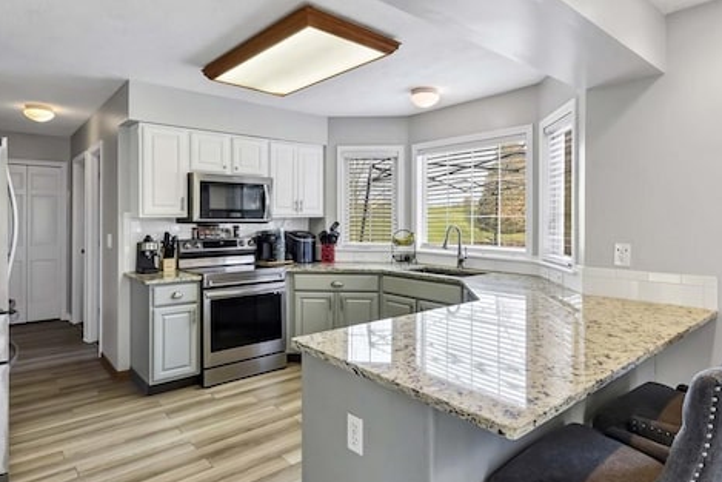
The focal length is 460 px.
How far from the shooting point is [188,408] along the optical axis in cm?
326

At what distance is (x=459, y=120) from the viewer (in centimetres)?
412

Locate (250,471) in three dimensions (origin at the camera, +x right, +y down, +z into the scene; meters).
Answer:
(-0.59, 1.21, 2.47)

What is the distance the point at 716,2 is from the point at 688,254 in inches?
47.2

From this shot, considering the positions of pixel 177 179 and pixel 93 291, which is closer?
pixel 177 179

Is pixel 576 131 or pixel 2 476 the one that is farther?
pixel 576 131

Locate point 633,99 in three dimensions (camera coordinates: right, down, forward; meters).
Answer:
(1.46, -0.76, 2.41)

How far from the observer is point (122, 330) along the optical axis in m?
3.80

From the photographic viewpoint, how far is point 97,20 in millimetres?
2392

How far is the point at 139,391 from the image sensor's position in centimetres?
359

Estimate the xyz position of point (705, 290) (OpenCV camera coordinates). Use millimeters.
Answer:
(1654, 232, 2207)

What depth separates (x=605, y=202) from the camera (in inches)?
101

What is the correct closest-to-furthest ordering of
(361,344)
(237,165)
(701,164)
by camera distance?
(361,344) → (701,164) → (237,165)

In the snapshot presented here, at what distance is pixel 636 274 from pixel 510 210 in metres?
1.47

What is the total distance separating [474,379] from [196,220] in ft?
10.1

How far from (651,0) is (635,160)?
2.56 feet

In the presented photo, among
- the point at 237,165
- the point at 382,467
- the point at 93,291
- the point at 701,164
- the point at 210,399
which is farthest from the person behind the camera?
the point at 93,291

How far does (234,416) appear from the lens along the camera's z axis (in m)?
3.13

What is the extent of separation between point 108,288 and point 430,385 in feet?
12.5

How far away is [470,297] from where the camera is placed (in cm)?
301

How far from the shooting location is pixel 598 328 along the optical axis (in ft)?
6.02

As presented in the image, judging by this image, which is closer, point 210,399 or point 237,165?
point 210,399

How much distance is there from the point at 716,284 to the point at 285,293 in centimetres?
306
